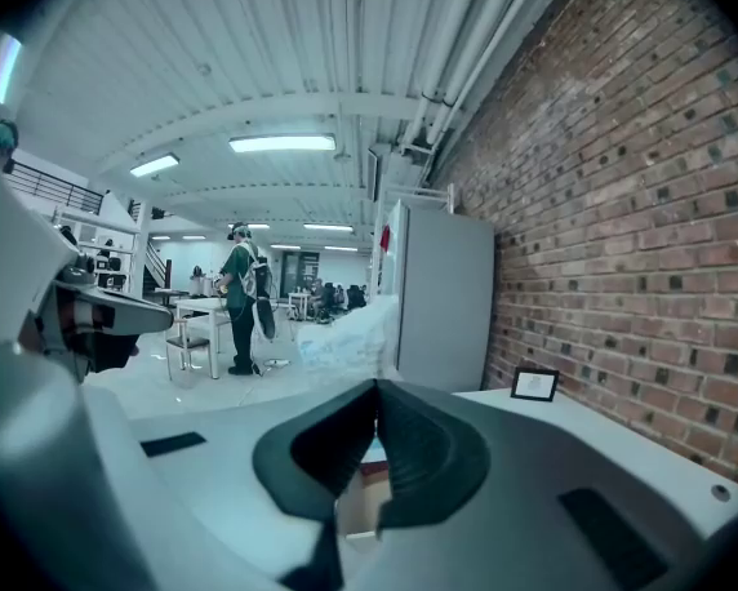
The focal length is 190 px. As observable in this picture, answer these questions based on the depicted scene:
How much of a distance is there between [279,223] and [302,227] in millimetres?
555

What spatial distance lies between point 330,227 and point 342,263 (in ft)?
2.734

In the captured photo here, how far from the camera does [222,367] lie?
1.970m

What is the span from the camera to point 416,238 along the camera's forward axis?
2.864ft

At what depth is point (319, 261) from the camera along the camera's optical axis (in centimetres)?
405.9

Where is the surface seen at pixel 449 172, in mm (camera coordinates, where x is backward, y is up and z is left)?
(-1615, 1223, -789)

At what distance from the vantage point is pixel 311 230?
403.9 cm

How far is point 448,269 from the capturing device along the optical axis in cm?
89.0

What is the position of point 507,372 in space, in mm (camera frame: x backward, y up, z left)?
(-816, -400, -696)

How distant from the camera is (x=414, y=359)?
0.899m

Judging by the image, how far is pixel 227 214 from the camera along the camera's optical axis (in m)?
3.909

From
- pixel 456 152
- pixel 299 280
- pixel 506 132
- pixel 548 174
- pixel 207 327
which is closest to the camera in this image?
pixel 548 174

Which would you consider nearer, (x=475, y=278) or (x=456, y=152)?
(x=475, y=278)

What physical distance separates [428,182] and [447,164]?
0.562 meters

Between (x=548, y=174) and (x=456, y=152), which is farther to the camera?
(x=456, y=152)

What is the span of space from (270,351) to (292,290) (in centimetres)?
164.3

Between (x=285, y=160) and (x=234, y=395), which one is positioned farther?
(x=285, y=160)

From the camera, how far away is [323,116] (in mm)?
1633

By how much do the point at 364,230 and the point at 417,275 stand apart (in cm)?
338.7

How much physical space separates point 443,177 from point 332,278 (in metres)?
2.942

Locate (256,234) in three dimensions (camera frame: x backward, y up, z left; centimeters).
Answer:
(-401.1, 137.6, 260.4)

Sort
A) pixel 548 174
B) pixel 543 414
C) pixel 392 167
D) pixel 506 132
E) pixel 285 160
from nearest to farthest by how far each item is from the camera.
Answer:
pixel 543 414
pixel 548 174
pixel 506 132
pixel 392 167
pixel 285 160

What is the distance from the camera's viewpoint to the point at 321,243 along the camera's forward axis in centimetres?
404.9
